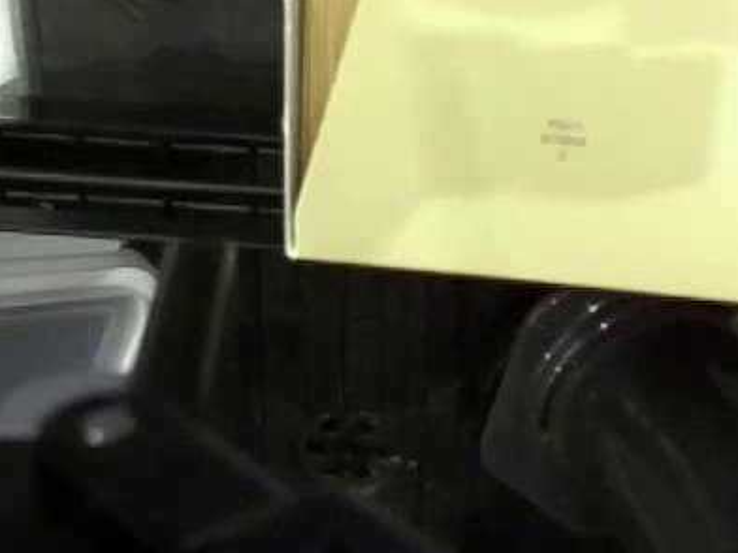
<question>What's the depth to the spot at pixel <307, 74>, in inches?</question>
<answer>11.2 inches.</answer>
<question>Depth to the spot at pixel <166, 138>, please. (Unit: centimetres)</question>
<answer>40.6 centimetres.</answer>
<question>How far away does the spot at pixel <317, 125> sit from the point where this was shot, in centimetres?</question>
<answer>28.8 centimetres.</answer>
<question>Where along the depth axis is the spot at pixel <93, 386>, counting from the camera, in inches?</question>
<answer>17.4 inches.</answer>
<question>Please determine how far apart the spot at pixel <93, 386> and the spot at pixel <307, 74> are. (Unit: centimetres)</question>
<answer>19.0 centimetres.</answer>
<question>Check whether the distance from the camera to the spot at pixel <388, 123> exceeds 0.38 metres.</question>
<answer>Nope.</answer>
